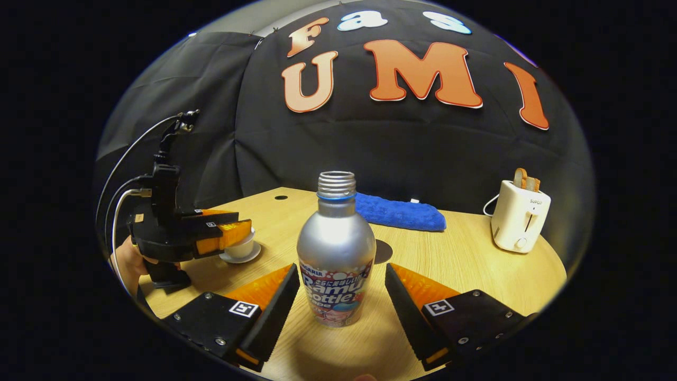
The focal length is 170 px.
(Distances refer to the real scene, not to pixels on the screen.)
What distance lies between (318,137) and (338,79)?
0.254m

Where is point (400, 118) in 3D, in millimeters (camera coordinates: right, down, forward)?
(171, -241, 411)

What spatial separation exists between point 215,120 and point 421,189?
1032 mm

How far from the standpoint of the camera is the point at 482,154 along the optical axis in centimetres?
32.6

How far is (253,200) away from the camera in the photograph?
1.920 ft

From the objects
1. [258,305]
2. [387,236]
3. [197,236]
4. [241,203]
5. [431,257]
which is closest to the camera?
[258,305]

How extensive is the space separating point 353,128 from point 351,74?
0.710 ft

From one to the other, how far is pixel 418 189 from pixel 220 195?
92.4cm

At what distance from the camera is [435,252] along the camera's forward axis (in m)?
0.267

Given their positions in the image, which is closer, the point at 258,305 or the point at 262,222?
the point at 258,305

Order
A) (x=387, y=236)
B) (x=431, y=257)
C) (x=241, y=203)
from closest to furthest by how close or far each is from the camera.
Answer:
(x=431, y=257) < (x=387, y=236) < (x=241, y=203)

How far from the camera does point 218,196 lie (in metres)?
0.739

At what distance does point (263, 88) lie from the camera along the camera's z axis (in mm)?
615

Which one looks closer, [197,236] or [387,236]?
[197,236]

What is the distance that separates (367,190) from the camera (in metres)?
0.563

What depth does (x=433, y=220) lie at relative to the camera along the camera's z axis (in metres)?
0.344

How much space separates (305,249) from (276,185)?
74.1 cm

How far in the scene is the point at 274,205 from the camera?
526 millimetres

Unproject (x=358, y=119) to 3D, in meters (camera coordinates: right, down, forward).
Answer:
(0.059, -0.264, 0.475)

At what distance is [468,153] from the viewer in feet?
1.144

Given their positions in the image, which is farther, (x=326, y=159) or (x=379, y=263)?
(x=326, y=159)

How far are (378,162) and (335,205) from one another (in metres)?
0.441

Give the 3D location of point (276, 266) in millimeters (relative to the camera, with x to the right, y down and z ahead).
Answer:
(-102, 130, 237)
